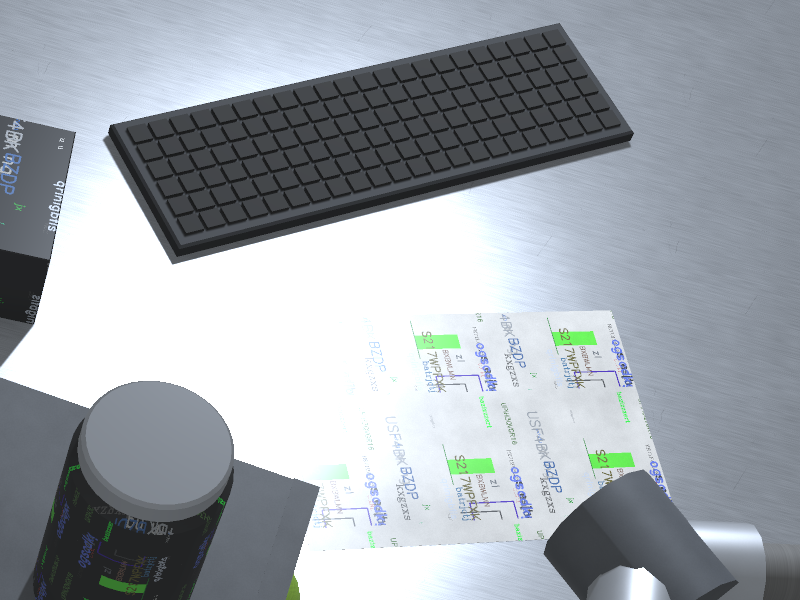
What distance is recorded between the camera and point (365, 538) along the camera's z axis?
6.318 feet

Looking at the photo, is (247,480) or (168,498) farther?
(247,480)

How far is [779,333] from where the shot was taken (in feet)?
7.07

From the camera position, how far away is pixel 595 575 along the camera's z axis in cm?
161.2

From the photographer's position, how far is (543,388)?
205.5 cm

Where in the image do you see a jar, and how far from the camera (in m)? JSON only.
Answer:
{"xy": [137, 497], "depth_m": 1.302}

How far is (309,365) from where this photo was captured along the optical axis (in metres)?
2.01

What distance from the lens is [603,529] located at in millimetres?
1610

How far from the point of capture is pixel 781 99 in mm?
2323

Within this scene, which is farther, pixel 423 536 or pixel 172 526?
pixel 423 536

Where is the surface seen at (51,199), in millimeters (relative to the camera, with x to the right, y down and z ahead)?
(-257, -74, 1939)

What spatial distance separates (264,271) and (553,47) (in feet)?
1.23

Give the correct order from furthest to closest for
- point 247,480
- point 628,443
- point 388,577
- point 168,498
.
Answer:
point 628,443, point 388,577, point 247,480, point 168,498

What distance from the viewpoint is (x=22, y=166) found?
195.1 centimetres

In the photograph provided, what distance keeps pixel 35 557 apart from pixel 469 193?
31.43 inches

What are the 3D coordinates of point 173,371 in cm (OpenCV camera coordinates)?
(-17.0, 5.4, 197.2)

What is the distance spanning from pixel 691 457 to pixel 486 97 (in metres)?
0.37

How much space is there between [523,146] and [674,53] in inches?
8.57
